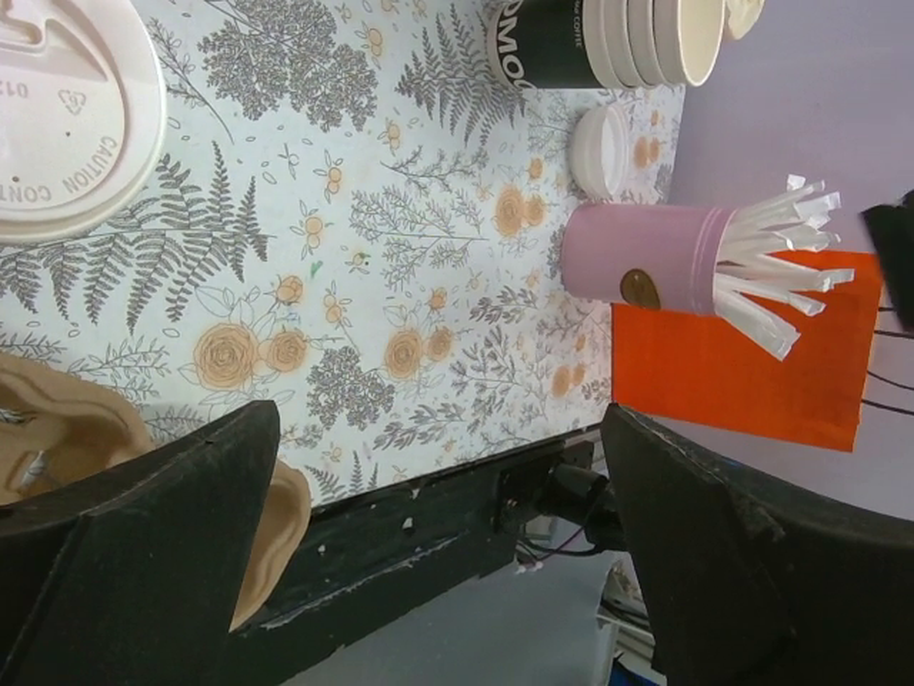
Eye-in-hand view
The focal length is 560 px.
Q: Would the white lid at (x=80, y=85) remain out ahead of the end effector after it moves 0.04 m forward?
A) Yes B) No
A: A
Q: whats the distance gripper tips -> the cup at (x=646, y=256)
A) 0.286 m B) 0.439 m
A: B
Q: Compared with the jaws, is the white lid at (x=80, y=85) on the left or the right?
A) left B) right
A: A
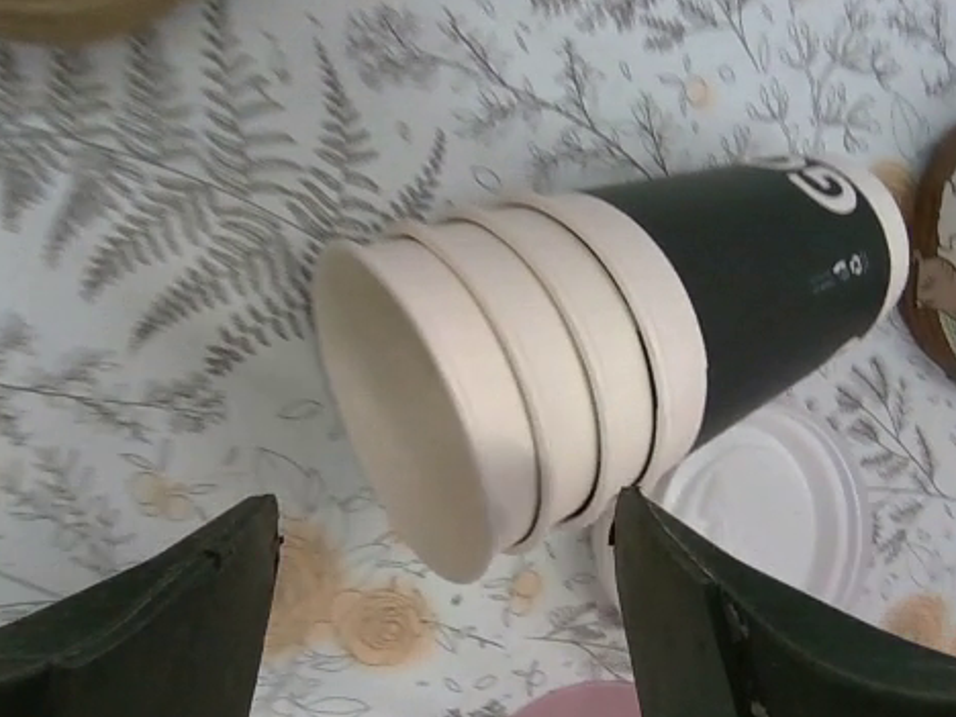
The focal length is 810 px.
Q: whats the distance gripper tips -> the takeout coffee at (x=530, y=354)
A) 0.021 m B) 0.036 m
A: B
